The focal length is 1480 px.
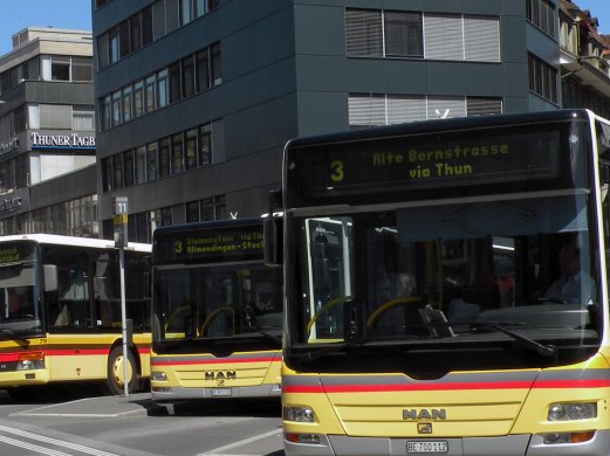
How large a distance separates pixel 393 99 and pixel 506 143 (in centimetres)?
3624

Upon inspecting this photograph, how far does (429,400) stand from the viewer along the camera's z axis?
11.0 m

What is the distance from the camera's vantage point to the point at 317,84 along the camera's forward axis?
4594 cm

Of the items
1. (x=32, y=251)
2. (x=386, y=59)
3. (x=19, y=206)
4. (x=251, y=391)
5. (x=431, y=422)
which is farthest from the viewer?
(x=19, y=206)

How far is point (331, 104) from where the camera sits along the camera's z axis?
46057 millimetres

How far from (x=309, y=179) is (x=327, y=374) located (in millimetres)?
1568

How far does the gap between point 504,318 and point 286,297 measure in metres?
1.81

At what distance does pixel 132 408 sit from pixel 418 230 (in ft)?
41.8

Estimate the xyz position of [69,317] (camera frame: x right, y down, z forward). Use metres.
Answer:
(-4.27, 1.62, 26.86)

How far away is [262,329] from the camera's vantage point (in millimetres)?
21834

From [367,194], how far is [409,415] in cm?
175

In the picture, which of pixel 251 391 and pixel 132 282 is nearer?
pixel 251 391

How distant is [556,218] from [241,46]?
126 ft

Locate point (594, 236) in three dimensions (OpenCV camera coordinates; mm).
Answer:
(2113, 64, 10830)

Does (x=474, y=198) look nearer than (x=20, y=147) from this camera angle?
Yes

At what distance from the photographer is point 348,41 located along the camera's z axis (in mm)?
46446

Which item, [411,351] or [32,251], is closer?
[411,351]

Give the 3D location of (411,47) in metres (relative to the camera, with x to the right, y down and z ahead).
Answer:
(3.40, -5.77, 47.32)

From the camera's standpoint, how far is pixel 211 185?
167ft

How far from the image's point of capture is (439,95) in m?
47.7

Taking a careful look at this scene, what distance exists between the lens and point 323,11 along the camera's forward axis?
151 ft

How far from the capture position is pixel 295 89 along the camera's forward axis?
45.7 metres

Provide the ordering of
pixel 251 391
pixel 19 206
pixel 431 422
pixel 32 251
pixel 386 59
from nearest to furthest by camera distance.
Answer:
pixel 431 422, pixel 251 391, pixel 32 251, pixel 386 59, pixel 19 206
